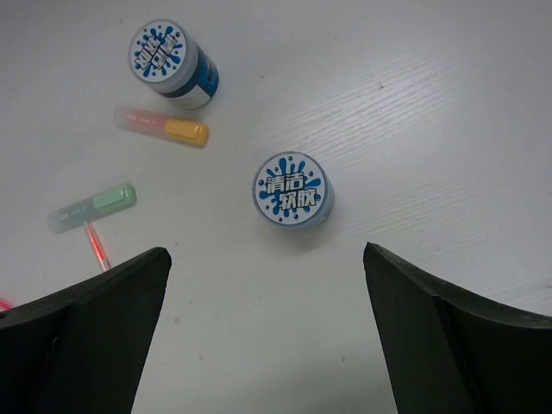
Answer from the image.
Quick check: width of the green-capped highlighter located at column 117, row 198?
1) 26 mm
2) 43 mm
1) 26 mm
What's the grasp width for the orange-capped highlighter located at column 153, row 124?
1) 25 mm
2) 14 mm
1) 25 mm
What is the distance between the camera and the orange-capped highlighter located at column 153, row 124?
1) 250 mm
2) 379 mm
2) 379 mm
